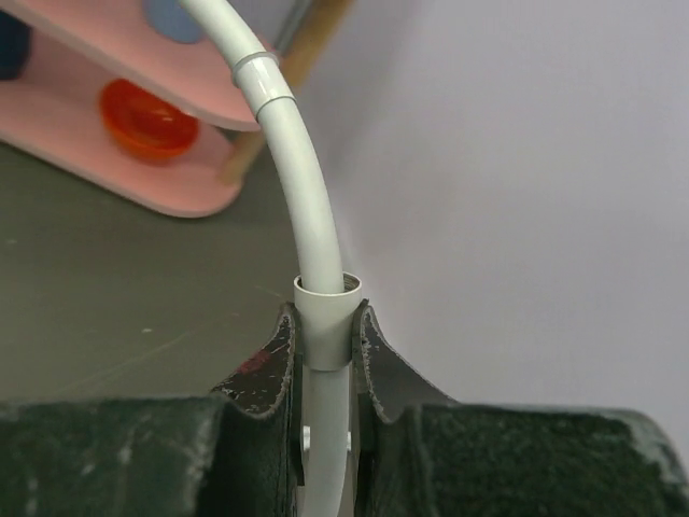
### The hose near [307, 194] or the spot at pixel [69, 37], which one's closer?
hose near [307, 194]

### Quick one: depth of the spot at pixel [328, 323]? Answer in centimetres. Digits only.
14.2

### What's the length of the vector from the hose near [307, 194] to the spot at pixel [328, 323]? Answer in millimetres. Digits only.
43

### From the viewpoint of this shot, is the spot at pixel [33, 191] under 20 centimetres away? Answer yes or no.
No.

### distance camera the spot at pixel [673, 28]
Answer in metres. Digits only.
0.369

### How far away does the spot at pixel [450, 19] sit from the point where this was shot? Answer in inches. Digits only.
21.3

